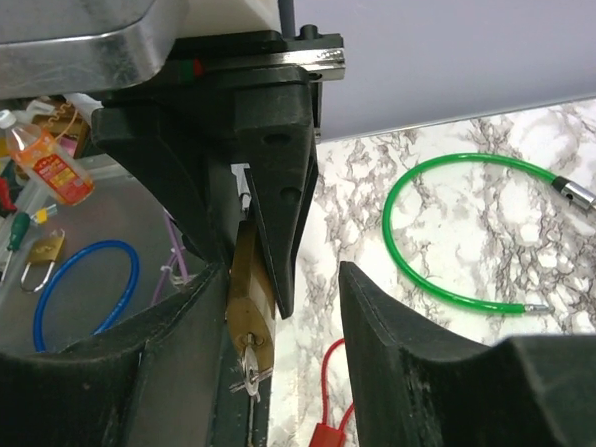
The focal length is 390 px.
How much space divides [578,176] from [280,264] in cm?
57.4

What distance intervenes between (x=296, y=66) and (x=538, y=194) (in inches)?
22.27

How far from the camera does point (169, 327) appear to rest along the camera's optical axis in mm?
86

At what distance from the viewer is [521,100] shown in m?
0.707

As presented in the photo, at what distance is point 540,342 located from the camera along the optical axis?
0.034m

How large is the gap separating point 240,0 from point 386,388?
0.289 ft

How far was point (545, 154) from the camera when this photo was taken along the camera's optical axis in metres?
0.595

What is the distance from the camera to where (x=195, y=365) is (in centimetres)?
9.7

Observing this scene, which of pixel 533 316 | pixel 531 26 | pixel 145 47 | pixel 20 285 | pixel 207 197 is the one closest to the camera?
pixel 145 47

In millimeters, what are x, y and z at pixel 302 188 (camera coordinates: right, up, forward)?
(2, 13, 142)

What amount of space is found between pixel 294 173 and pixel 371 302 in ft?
0.176

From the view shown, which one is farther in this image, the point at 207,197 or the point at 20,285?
the point at 20,285

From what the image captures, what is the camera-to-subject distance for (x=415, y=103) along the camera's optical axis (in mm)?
717

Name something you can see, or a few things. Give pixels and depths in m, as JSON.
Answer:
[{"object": "key", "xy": [249, 372], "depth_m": 0.165}]

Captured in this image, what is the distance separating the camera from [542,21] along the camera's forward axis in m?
0.599

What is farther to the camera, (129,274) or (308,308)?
(129,274)

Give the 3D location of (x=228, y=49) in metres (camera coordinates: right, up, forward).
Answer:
(-0.020, 0.050, 0.111)

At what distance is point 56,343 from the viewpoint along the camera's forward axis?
1.978 ft
